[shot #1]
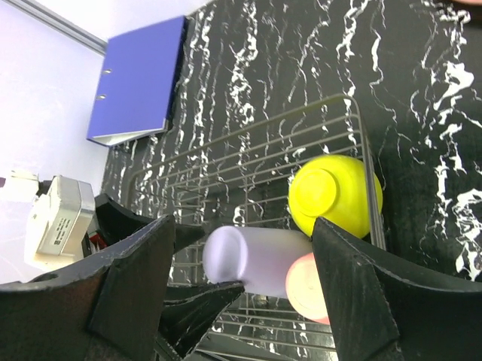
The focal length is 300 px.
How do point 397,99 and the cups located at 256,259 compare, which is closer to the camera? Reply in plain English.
I'd say the cups located at 256,259.

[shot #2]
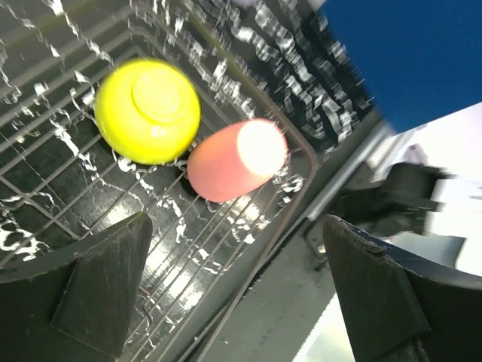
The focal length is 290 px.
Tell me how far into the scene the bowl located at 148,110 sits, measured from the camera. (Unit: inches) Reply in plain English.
It's 10.6 inches away.

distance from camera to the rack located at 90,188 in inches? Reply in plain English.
I'd say 12.3 inches.

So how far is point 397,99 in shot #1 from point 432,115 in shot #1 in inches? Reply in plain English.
Estimated: 1.9 inches.

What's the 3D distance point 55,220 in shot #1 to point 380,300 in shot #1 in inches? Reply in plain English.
I get 7.0 inches.

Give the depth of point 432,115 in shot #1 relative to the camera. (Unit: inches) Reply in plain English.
Roughly 13.3 inches.

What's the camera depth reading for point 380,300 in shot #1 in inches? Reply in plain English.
Estimated at 2.9 inches.

